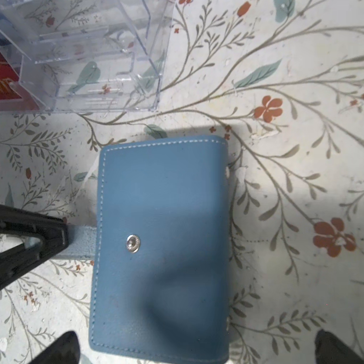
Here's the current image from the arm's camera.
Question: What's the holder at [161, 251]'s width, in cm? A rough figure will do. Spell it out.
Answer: Seven centimetres

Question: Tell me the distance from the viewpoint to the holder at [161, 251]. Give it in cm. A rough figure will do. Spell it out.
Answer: Twelve centimetres

